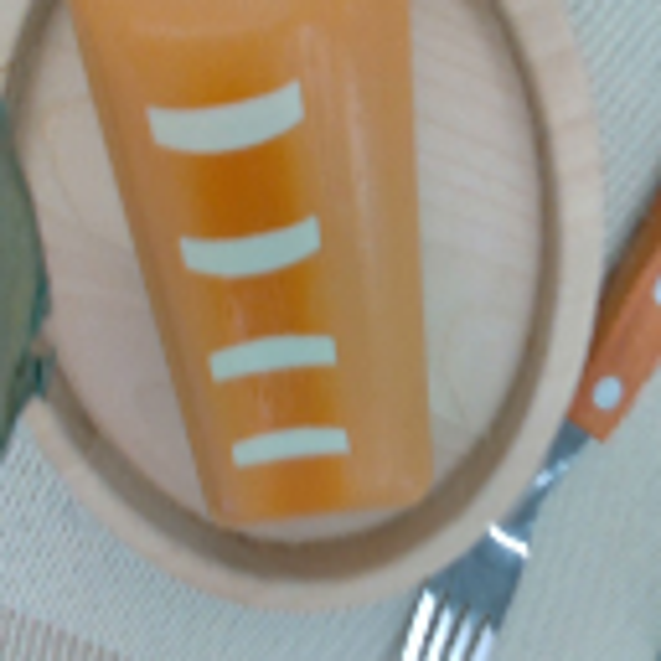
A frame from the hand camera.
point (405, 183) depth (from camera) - 0.119 meters
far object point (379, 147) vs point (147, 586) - point (147, 586)
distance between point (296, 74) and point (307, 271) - 0.026 meters
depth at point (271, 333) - 0.118 meters
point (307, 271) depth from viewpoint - 0.114 meters
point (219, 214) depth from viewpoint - 0.110 meters
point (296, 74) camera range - 0.102 meters
